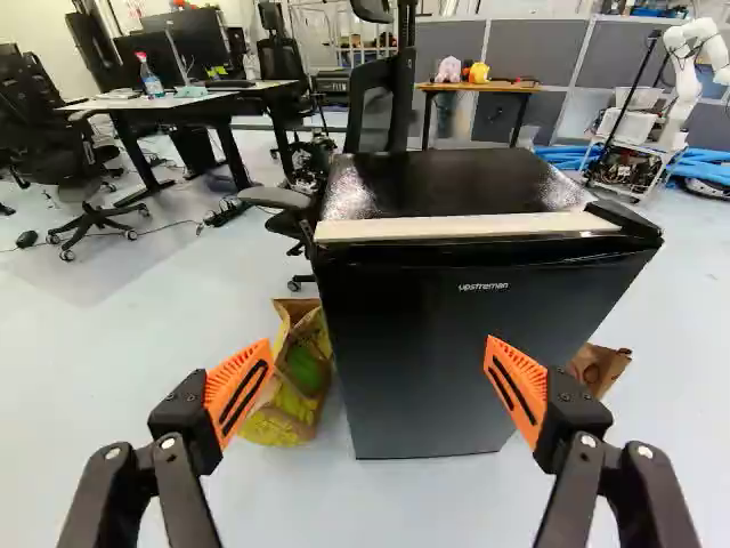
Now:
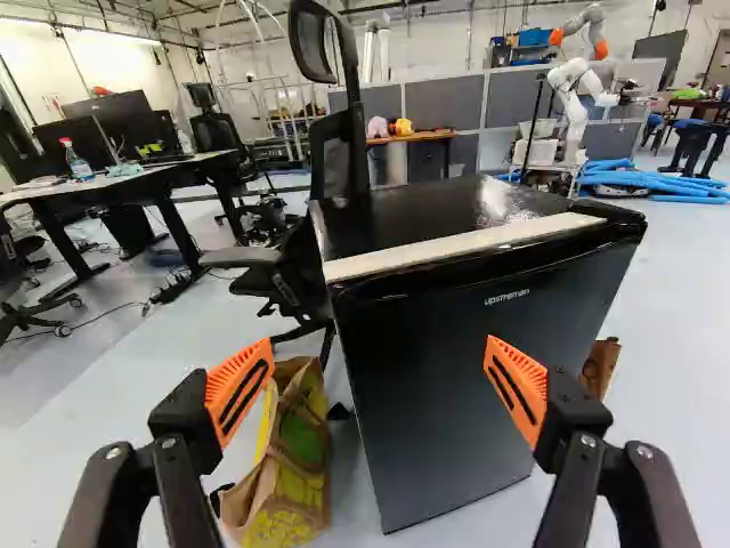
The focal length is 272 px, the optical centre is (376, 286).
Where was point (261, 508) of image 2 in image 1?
[259, 410]
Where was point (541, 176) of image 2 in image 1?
[625, 156]
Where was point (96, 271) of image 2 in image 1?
[163, 185]
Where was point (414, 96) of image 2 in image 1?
[499, 37]
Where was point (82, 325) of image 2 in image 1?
[147, 233]
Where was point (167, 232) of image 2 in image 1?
[224, 158]
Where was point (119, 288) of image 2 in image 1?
[180, 205]
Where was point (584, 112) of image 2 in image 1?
[697, 87]
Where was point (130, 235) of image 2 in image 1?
[194, 156]
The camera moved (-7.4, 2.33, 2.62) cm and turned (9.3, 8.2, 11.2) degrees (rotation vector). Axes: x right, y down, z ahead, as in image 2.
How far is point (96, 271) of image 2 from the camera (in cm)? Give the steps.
In image 1: (163, 185)
Lens distortion: small
Without the rotation = (163, 185) rotated by (-9.3, -8.2, -11.2) degrees = (88, 273)
Parallax in x = 88 - 96 = -8 px, too small to triangulate
Depth ≈ 237.0 cm
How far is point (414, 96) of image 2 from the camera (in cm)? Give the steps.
In image 1: (499, 37)
Lens distortion: small
Without the rotation = (499, 37) rotated by (-9.3, -8.2, -11.2) degrees = (405, 103)
Parallax in x = 405 - 414 = -9 px, too small to triangulate
Depth ≈ 281.5 cm
